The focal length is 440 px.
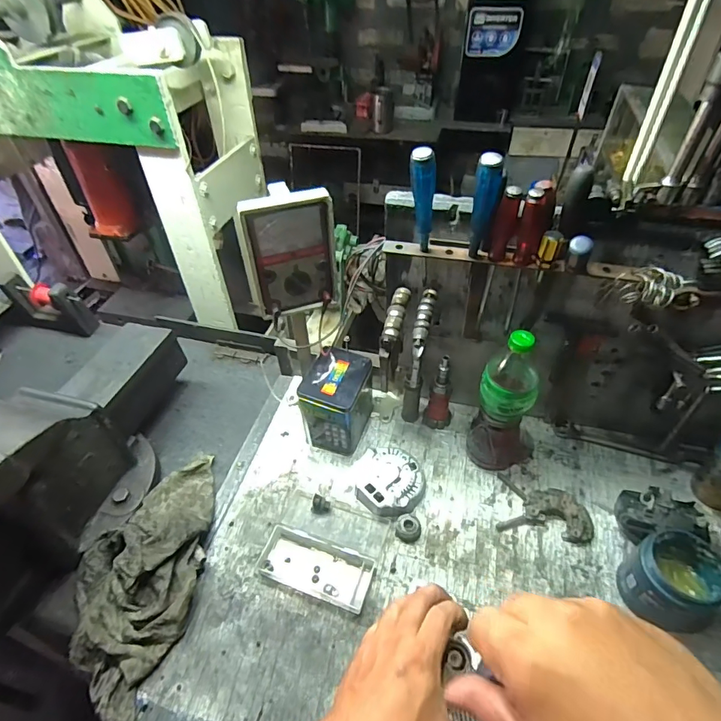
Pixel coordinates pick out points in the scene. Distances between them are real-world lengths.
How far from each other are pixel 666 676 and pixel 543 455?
0.597 metres

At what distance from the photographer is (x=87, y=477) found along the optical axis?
672mm

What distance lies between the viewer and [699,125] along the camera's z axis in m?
0.452

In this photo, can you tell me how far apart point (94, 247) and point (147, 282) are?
0.290 metres

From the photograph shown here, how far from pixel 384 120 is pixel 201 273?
6.197ft

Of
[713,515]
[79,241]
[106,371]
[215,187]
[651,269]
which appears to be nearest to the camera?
[651,269]

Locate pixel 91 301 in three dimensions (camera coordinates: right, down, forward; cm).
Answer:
(-104.1, -23.0, 170.8)

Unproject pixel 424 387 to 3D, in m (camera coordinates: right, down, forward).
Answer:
(0.114, 0.048, 0.794)

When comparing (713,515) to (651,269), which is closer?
(651,269)

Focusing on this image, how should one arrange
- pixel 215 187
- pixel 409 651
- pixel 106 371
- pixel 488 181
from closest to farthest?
pixel 409 651 → pixel 488 181 → pixel 106 371 → pixel 215 187

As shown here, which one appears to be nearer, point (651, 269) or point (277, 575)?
point (651, 269)

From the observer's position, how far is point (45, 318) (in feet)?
3.569

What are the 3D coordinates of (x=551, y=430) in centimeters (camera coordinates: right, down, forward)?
(34.8, 12.6, 80.9)

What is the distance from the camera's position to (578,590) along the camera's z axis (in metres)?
0.625

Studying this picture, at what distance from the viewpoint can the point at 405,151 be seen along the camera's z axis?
8.535 ft

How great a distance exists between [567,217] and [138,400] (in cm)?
75.7

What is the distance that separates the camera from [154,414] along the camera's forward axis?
0.883 metres

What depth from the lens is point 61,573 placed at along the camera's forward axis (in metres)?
0.655

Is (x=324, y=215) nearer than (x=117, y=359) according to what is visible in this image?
Yes

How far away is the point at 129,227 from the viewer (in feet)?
4.006

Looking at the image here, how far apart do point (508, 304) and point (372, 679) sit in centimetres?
49.7

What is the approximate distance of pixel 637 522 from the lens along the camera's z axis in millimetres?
645

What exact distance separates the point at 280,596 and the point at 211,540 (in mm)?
141
